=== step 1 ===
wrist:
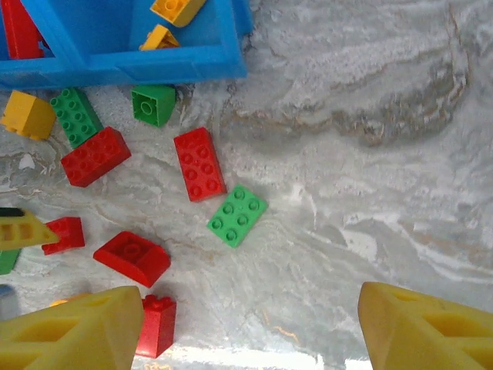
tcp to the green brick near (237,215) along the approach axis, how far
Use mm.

156 mm

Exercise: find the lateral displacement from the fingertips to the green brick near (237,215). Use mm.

Left 9 mm

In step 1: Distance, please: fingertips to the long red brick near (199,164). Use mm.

196 mm

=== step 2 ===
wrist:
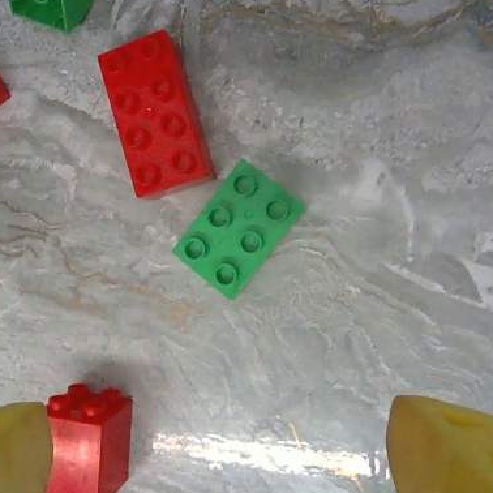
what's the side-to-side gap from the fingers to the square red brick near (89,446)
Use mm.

Left 51 mm

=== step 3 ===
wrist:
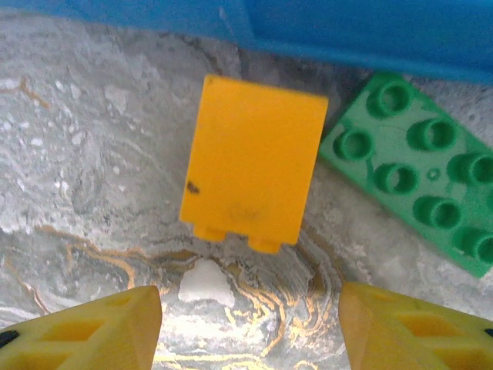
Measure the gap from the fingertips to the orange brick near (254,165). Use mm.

44 mm

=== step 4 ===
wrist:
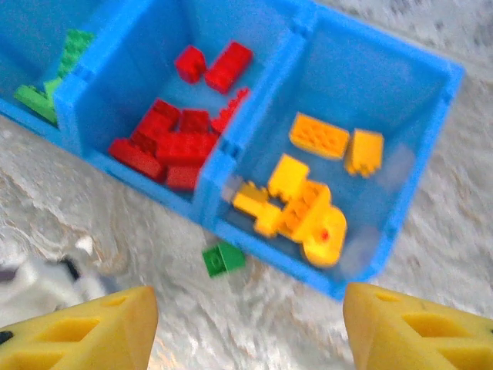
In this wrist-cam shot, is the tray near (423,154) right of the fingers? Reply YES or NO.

YES

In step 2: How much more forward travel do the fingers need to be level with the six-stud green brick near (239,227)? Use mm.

115 mm

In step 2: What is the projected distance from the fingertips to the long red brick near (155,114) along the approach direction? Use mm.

140 mm

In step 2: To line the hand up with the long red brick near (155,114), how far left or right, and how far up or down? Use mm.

Left 25 mm; up 26 mm

